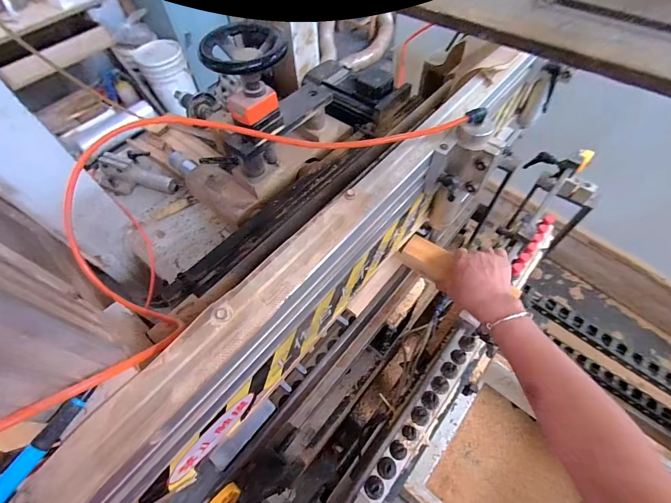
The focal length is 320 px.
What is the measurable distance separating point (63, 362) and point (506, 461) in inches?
55.90

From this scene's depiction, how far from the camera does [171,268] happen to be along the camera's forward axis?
28.27 inches

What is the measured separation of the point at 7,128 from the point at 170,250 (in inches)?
12.83

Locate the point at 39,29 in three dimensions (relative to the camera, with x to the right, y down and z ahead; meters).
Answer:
(-1.668, -1.253, 1.817)

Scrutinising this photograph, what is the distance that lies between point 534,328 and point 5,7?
2.878 metres

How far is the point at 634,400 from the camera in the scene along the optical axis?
110.9cm

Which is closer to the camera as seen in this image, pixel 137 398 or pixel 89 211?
pixel 137 398

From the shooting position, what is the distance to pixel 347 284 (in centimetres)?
39.9

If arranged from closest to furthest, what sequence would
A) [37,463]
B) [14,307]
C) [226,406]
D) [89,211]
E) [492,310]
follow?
[14,307] < [37,463] < [226,406] < [492,310] < [89,211]

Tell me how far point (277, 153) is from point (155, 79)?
2.351m

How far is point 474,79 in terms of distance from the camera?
43.0cm

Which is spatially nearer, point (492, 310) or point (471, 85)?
point (492, 310)

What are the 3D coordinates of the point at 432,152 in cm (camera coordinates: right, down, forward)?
(11.4, -11.6, 37.9)

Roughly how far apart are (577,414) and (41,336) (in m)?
0.434

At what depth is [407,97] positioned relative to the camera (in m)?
0.743

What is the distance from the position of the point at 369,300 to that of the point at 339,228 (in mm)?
248

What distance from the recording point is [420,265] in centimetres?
51.9

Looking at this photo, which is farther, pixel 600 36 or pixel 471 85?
pixel 471 85

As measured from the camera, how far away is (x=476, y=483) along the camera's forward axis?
114.0cm

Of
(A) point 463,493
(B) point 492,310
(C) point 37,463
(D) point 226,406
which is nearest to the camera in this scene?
(C) point 37,463

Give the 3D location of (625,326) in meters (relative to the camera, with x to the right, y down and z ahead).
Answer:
(1.263, 0.329, 1.405)

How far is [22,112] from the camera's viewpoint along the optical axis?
20.73 inches

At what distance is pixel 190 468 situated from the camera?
0.327m
